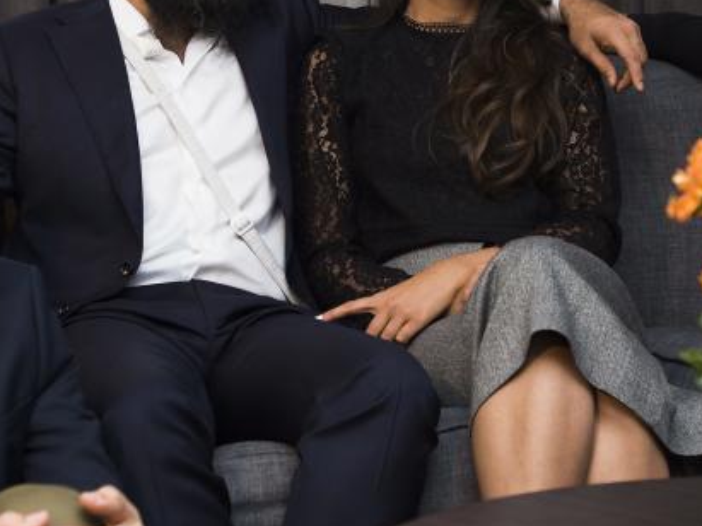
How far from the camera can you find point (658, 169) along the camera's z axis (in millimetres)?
2926

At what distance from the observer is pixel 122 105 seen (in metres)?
2.62

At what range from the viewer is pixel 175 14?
2.71 meters

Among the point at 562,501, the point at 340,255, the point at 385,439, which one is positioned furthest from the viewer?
the point at 340,255

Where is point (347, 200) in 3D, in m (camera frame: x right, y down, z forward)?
(-0.01, -0.10, 2.71)

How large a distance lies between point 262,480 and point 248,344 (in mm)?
250

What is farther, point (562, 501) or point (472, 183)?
point (472, 183)

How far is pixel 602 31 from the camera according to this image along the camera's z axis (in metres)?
2.79

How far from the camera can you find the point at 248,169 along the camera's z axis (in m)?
2.69

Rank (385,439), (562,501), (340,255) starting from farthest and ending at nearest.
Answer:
(340,255) > (385,439) > (562,501)

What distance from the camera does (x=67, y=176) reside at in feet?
8.49

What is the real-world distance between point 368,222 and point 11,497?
4.58 feet

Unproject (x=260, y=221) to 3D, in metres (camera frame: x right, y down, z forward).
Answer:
(-0.14, -0.07, 2.67)

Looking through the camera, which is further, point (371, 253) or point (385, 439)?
point (371, 253)

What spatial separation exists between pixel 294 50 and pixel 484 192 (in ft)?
1.33

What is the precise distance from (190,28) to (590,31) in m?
0.66

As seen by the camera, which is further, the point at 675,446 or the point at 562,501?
the point at 675,446

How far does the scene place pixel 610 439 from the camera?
7.31 ft

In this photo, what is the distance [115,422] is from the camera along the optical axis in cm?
211

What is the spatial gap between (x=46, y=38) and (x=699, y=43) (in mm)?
1123

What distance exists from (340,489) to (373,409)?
119 mm

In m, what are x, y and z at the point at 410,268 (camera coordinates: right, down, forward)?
(0.09, 0.01, 2.67)

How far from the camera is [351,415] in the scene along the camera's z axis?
220cm
